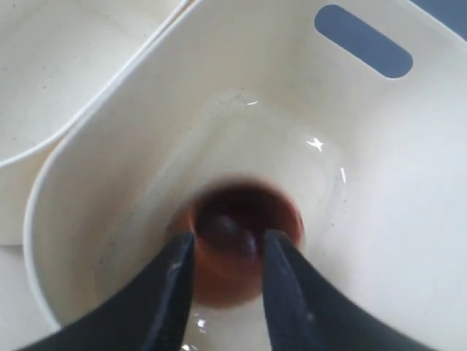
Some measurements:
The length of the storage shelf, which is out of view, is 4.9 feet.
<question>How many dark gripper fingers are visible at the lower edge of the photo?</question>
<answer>There are two dark gripper fingers visible.</answer>
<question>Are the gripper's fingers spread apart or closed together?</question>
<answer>Spread apart</answer>
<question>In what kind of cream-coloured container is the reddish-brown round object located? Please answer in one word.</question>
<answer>Bin</answer>
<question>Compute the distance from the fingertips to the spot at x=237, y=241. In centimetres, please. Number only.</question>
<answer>15.7</answer>
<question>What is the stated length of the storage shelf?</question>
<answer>4.9 feet</answer>
